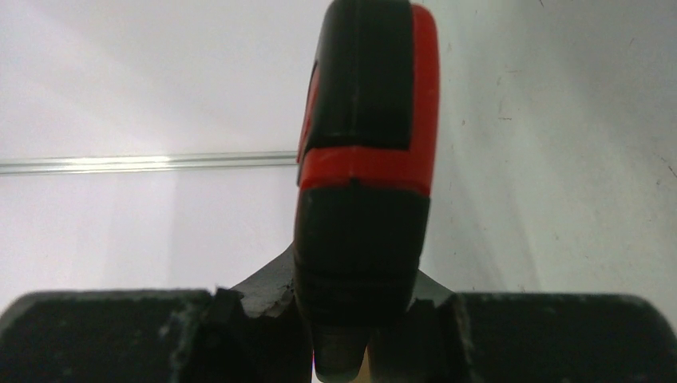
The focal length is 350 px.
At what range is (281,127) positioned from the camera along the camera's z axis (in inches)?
29.45

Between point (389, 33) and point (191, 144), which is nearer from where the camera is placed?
point (389, 33)

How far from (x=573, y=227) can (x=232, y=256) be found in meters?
0.738

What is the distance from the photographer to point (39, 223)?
78.4 centimetres

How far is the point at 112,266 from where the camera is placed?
2.504 ft

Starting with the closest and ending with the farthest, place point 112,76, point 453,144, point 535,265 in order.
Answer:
point 535,265
point 453,144
point 112,76

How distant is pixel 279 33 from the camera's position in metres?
0.499

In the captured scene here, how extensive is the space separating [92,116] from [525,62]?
0.750 m

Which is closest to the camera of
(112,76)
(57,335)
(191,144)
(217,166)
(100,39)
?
(57,335)

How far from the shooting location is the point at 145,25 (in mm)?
471

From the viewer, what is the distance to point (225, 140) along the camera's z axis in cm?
78.5

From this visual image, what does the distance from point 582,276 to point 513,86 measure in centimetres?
11.6

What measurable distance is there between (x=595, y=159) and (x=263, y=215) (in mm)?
749

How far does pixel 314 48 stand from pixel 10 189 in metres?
0.819

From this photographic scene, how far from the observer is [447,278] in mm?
319

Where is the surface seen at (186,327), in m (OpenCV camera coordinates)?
(-0.015, 0.013, 0.033)

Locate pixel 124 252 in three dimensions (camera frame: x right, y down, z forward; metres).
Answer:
(-0.495, 0.138, 0.776)

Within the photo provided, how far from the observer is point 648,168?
12.9cm

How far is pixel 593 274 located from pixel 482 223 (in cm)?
10.0

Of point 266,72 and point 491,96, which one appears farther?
point 266,72

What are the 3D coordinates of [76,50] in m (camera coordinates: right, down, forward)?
(-0.389, -0.207, 0.498)

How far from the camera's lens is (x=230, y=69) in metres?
0.564

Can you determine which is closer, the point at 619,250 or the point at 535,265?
the point at 619,250
